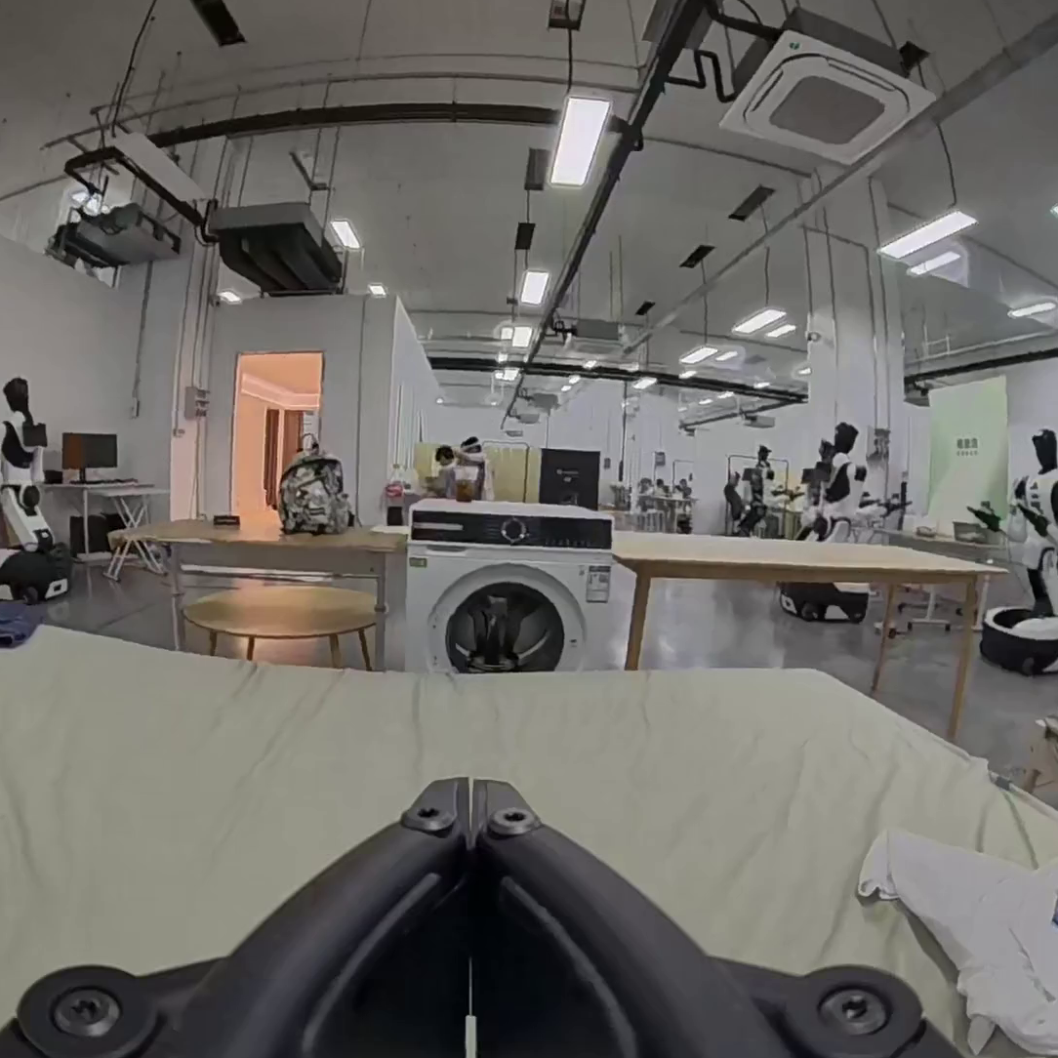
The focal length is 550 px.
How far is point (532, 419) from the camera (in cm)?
805.4
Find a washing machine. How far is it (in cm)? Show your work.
Position in the image: (509, 586)
Opposite edges: (407, 585), (611, 591)
Size in pixels = sqrt((611 - 407)^2 + (591 - 585)^2) = 204 px
True size: about 58.6 cm
Depth = focal length * true size / size in pixels = 550 * 58.6 / 204 = 158.0 cm
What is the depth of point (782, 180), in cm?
560.4
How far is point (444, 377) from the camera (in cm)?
829.0
